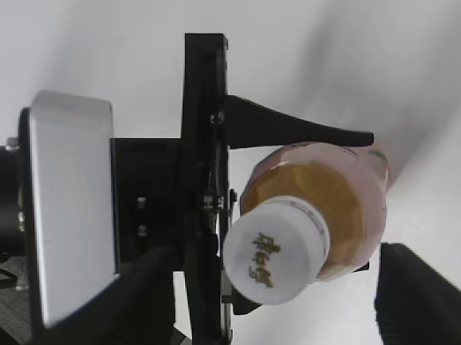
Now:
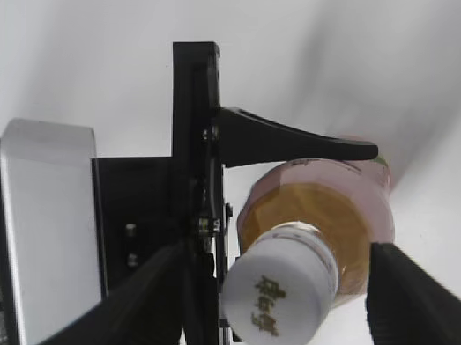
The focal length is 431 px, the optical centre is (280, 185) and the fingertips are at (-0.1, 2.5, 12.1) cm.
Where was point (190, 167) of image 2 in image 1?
[198, 149]
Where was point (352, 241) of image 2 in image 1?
[344, 214]
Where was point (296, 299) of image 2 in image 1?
[289, 254]
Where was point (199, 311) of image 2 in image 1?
[203, 286]
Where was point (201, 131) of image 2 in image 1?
[208, 116]
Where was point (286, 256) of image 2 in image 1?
[282, 216]
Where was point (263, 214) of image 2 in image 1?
[263, 189]
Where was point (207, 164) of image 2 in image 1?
[213, 146]
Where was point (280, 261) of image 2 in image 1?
[276, 219]
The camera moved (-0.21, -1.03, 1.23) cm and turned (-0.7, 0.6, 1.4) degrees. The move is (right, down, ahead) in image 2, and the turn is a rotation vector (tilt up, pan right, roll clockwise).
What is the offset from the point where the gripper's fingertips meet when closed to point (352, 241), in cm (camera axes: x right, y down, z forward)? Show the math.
In image 1: (344, 214)
Lens distortion: small
With the camera's turn undone = (344, 214) rotated by (0.7, -0.6, -1.4) degrees = (340, 207)
Parallax in y = 207 − 241 = -34 px
Pixels from centre = 207 − 185 = 22 px
Depth = (focal length × move down − pixels from centre × move ahead) / parallax = (431 × (-1.03) − 22 × 1.23) / (-34) = (-443.93 − 27.06) / (-34) = -470.99 / (-34) = 13.9 cm
Right of the camera = (x − centre x) × depth / focal length = (352 − 280) × 13.9 / 431 = 2.3 cm
Down from the camera = (y − centre y) × depth / focal length = (241 − 185) × 13.9 / 431 = 1.8 cm
From the fingertips = (right, down, depth) − fingertips = (2.3, 1.8, 13.9) − (-0.1, 2.5, 12.1) = (2.4, -0.7, 1.8) cm
Would closing now pinch that exact spot? no
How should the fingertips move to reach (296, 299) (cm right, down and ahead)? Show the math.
In image 1: (289, 254)
Lens distortion: small
With the camera's turn undone = (289, 254) rotated by (0.7, -0.6, -1.4) degrees = (286, 248)
Parallax in y = 248 − 299 = -51 px
Pixels from centre = 248 − 185 = 63 px
Depth = (focal length × move down − pixels from centre × move ahead) / parallax = (431 × (-1.03) − 63 × 1.23) / (-51) = (-443.93 − 77.49) / (-51) = -521.42 / (-51) = 10.2 cm
Right of the camera = (x − centre x) × depth / focal length = (296 − 280) × 10.2 / 431 = 0.4 cm
Down from the camera = (y − centre y) × depth / focal length = (299 − 185) × 10.2 / 431 = 2.7 cm
From the fingertips = (right, down, depth) − fingertips = (0.4, 2.7, 10.2) − (-0.1, 2.5, 12.1) = (0.5, 0.2, -1.9) cm
Would closing now pinch that exact spot? yes
